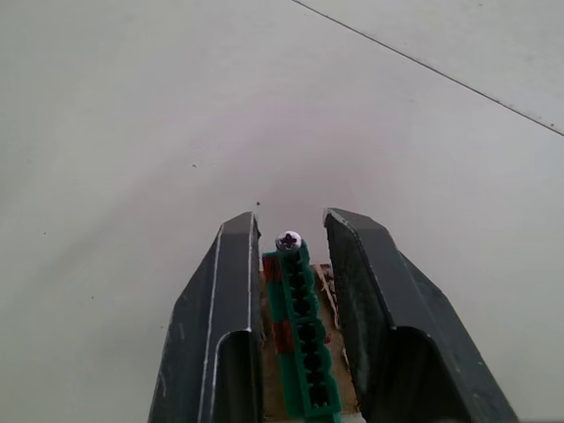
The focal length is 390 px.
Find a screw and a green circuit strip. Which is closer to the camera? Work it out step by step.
Screw: pixel (289, 242), depth ~ 11.3 cm
Green circuit strip: pixel (308, 384), depth ~ 8.9 cm
Compare the depths: 8.9 < 11.3
Closer: green circuit strip
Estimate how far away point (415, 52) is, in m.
0.197
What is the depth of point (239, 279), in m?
0.067
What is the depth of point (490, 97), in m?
0.182
